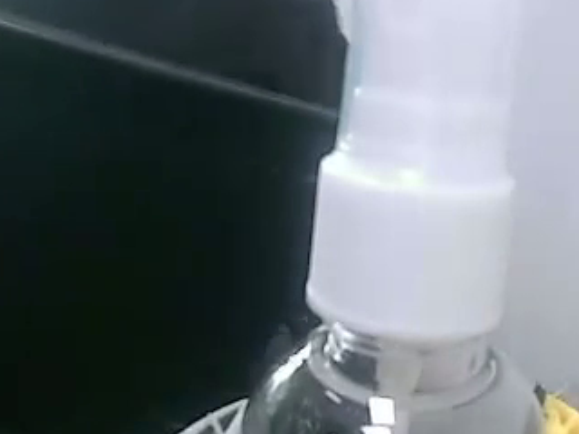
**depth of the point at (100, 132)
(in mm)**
508 millimeters.

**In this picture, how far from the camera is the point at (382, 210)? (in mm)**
95 millimeters.

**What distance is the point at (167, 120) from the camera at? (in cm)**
51.3 centimeters.

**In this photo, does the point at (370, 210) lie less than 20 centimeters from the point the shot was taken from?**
Yes.

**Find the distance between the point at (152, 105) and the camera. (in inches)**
20.0 inches.

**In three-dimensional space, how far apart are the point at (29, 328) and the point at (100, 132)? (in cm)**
14.0 centimeters.

